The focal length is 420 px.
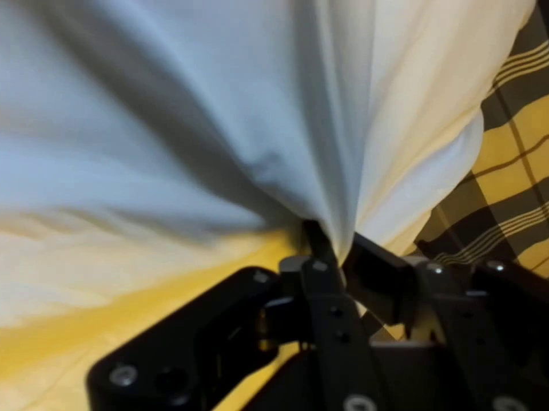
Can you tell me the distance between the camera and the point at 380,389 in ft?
0.241

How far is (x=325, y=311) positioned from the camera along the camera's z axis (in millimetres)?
98

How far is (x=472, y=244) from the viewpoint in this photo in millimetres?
833

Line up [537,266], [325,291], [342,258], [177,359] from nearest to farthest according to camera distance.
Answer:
1. [177,359]
2. [325,291]
3. [342,258]
4. [537,266]

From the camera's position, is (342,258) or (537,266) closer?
(342,258)

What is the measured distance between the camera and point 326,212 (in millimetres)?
170

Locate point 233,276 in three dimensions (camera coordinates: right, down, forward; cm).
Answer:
(-1.2, 2.1, 12.1)

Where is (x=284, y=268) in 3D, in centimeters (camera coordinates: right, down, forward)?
(0.3, 2.0, 13.4)

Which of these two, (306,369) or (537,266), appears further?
(537,266)

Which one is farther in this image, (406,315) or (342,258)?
(342,258)

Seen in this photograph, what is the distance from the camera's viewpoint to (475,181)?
2.436ft

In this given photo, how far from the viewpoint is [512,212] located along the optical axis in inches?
31.58

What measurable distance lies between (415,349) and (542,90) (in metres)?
0.698

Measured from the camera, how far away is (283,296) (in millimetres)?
121

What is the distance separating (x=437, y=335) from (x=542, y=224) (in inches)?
34.87

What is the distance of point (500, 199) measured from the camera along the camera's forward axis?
77.6cm

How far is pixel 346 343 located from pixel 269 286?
0.033 meters

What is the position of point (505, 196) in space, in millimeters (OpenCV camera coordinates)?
(410, -16, 772)

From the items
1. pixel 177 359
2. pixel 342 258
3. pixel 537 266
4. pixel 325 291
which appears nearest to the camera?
pixel 177 359

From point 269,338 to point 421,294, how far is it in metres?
0.044

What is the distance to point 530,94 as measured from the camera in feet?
2.135
